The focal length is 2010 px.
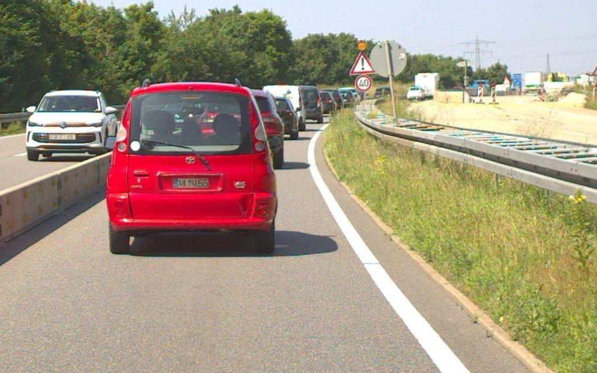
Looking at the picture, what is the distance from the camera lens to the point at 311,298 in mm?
15329

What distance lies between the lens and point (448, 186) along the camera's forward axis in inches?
1026

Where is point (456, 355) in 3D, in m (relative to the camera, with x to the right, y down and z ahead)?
(0.93, 0.99, 11.99)

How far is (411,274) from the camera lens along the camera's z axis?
17.4m

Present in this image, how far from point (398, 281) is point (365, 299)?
1.53 metres

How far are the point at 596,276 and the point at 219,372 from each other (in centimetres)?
323

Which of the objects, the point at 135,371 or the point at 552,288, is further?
the point at 552,288

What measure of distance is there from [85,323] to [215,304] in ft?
4.89

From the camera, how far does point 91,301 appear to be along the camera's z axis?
14.9 metres

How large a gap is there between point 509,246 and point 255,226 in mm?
3686

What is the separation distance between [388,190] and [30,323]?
14.3 meters

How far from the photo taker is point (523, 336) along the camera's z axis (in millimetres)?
12529

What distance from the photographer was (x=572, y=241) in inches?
599

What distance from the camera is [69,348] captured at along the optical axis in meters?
12.1

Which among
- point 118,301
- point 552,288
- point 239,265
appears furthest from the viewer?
point 239,265

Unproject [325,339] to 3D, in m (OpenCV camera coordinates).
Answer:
(0.17, 0.96, 12.77)

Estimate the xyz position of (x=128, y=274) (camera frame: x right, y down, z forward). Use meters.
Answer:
(-1.45, 0.75, 17.15)

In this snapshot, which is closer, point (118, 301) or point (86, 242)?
point (118, 301)

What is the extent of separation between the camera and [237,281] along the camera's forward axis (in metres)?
16.6

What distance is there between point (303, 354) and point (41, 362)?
1.58 m

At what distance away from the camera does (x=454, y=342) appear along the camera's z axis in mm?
12619

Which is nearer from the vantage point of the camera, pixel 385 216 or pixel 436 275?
pixel 436 275

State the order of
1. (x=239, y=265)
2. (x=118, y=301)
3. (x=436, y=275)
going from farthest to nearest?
(x=239, y=265)
(x=436, y=275)
(x=118, y=301)
